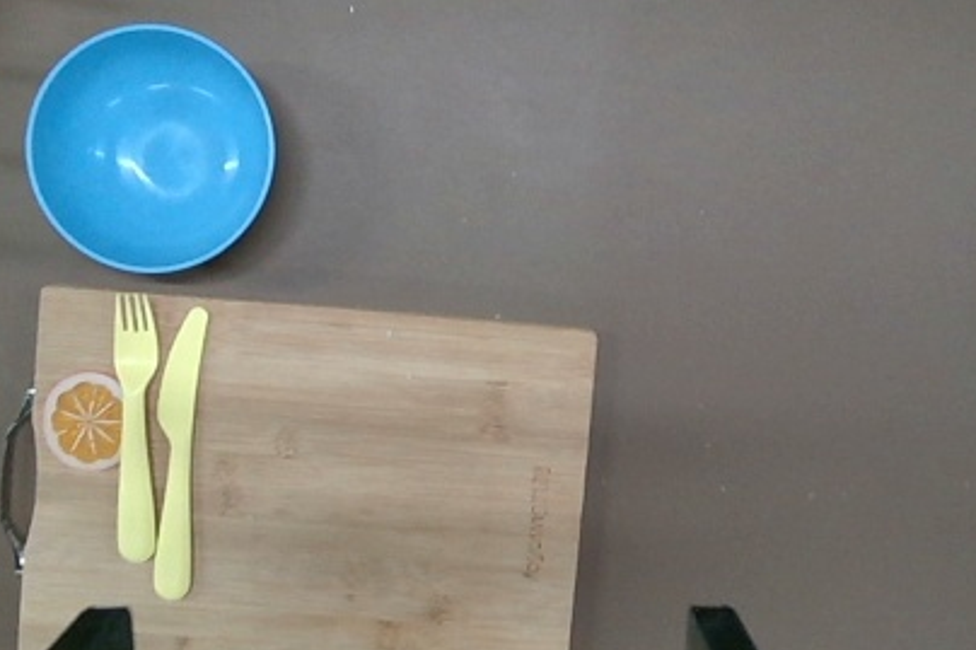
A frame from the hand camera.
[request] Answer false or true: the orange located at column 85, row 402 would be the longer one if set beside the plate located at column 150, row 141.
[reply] False.
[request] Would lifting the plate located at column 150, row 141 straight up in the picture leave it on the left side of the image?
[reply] Yes.
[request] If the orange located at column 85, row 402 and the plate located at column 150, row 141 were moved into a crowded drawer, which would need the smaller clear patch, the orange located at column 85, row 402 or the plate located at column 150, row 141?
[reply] The orange.
